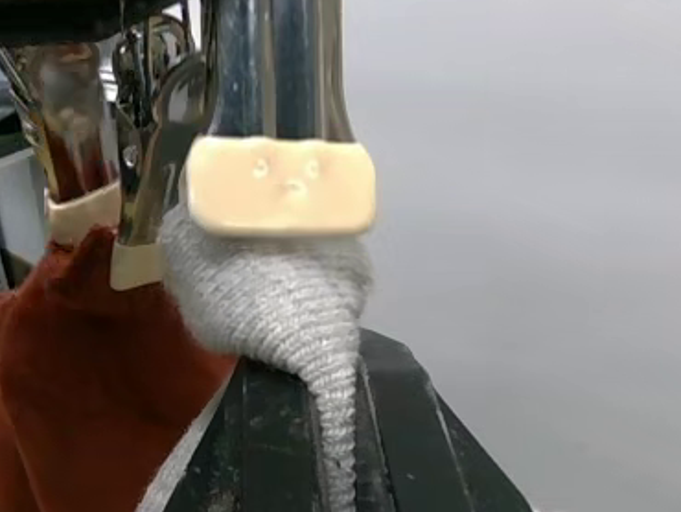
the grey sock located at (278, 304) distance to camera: 3.0 in
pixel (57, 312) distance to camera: 5.4 in
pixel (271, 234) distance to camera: 3.0 in
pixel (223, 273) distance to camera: 3.0 in
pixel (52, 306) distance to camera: 5.4 in
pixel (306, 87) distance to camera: 3.3 in
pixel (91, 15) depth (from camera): 3.4 in
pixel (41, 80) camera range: 4.9 in
